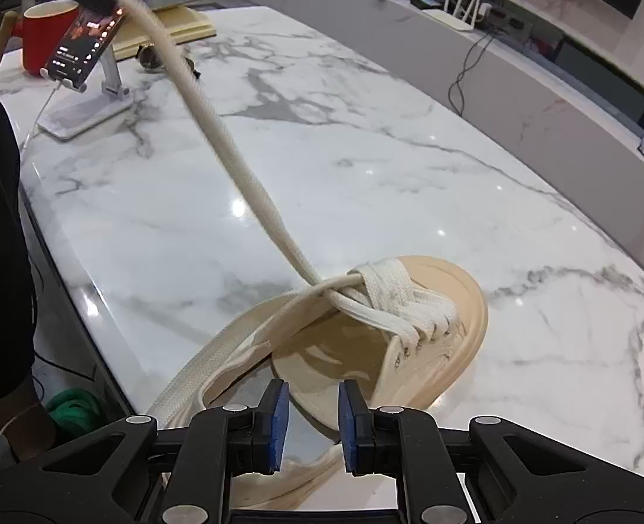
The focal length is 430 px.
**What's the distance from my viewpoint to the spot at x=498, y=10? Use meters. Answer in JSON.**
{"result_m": 1.487}

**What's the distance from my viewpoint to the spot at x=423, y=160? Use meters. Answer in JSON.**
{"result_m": 0.512}

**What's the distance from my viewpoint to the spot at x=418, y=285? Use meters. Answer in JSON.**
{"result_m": 0.280}

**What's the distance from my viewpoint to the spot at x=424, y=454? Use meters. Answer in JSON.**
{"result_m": 0.078}

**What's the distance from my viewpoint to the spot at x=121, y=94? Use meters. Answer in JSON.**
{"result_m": 0.451}

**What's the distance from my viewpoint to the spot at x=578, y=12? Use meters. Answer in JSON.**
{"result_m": 1.258}

